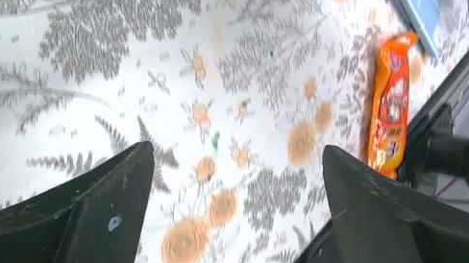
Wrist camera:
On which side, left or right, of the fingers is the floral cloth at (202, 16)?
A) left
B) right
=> A
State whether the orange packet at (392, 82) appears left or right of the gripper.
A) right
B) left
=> A
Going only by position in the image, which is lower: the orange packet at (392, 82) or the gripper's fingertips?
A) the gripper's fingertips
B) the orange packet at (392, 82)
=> A
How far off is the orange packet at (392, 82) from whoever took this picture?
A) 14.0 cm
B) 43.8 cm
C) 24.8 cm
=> B
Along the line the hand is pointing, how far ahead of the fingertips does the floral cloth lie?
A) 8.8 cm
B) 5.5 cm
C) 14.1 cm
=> C
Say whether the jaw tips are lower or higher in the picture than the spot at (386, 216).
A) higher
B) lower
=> A
